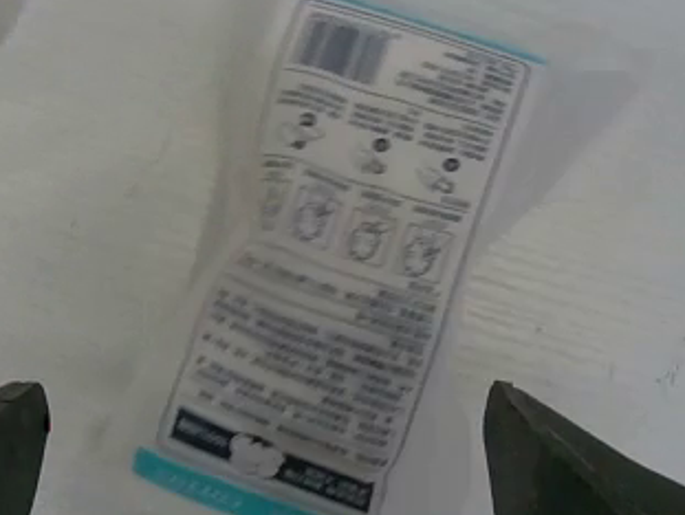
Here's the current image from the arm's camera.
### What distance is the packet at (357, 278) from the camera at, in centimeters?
18.1 cm.

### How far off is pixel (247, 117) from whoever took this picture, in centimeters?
19.4 cm.

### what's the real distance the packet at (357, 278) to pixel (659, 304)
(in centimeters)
9.4 cm.

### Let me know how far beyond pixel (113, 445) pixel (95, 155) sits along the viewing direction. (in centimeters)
3.1 cm.

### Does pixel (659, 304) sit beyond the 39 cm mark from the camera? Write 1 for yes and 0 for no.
0

